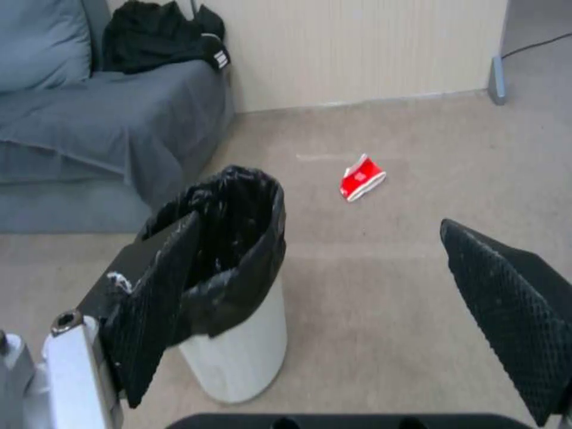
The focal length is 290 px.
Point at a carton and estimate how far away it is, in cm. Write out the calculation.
Position in the image: (361, 177)
Opposite edges: (342, 195), (377, 163)
Span in pixels = √((377 - 342)² + (195 - 163)²) = 47 px
Actual span ≈ 14.6 cm
Depth = focal length · actual span / span in pixels = 290 · 14.6 / 47 = 90.1 cm
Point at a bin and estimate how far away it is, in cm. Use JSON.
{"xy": [238, 347], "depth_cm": 45.2}
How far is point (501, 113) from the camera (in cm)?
110.1
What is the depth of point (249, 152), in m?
1.218
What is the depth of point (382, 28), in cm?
124.7
